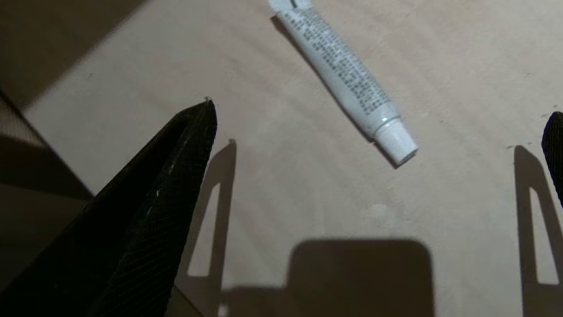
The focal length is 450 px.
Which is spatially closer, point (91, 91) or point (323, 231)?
point (323, 231)

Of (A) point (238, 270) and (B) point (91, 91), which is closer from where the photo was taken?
(A) point (238, 270)

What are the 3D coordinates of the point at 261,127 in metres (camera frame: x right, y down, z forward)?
(-0.007, -0.012, 0.167)

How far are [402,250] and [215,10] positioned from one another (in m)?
0.116

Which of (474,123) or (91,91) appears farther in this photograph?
(91,91)

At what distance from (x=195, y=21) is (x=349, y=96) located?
0.069 meters

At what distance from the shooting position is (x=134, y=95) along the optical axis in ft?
0.588

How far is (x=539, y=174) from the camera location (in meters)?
0.144

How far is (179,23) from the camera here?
181 mm

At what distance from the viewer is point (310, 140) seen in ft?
0.531

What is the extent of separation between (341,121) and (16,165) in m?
0.117

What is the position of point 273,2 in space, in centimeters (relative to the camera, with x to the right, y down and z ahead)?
(-0.3, -6.1, 17.3)

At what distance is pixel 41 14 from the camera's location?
0.193 meters

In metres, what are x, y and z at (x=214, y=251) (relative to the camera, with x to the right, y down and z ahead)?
(-0.022, 0.031, 0.160)

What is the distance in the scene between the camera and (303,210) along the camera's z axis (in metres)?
0.157

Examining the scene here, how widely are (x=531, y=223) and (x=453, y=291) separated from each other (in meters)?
0.035

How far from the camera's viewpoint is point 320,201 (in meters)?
0.156

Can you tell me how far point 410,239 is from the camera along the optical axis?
14.8 cm

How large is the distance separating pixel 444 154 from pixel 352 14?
0.212ft

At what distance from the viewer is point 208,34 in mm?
178

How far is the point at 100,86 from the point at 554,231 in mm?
174
